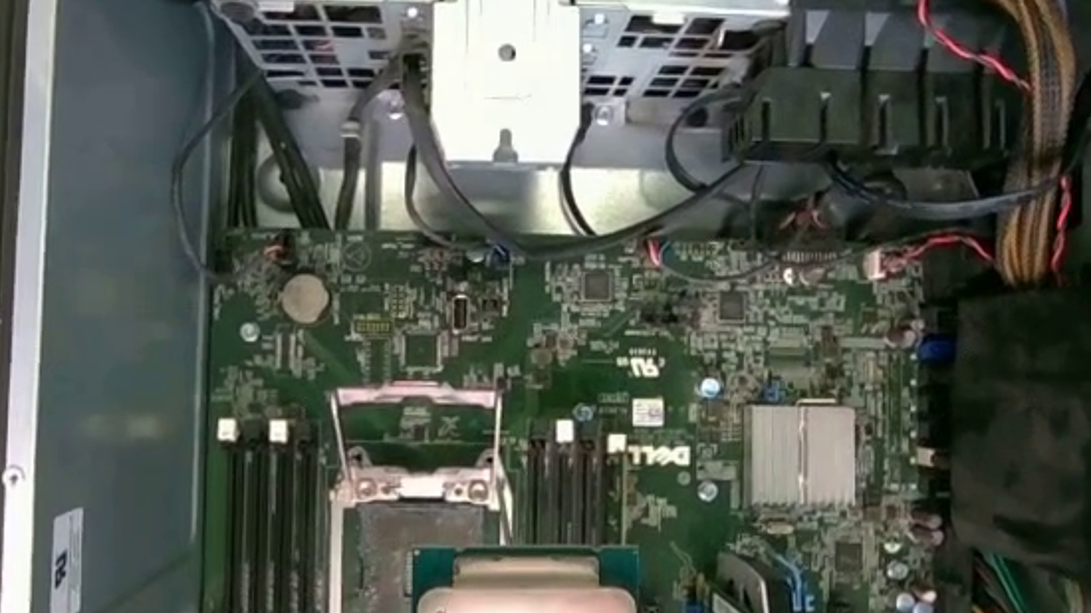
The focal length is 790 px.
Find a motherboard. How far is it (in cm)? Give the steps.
Location: (697, 405)
Opposite edges: (207, 482), (923, 498)
Span in the image = √((923 − 207)² + (498 − 482)²) = 716 px
Physical span ≈ 30.3 cm
Distance from the camera = focal length × physical span ÷ span in the image = 790 × 30.3 ÷ 716 = 33.4 cm
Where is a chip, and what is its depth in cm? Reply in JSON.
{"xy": [596, 282], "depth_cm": 33.5}
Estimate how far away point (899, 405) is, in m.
0.336
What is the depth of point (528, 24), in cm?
25.6
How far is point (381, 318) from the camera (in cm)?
33.2
